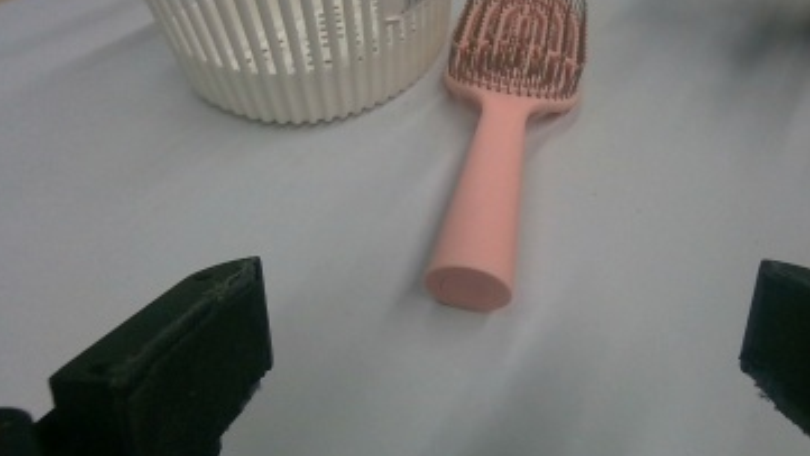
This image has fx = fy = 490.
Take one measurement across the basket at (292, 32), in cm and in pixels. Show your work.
Physical size ≈ 12.3 cm
Opposite edges: (173, 49), (438, 49)
Size in the image = 438 - 173 = 265 px
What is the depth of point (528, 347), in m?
0.177
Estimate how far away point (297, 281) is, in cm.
18.6
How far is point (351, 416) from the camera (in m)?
0.158
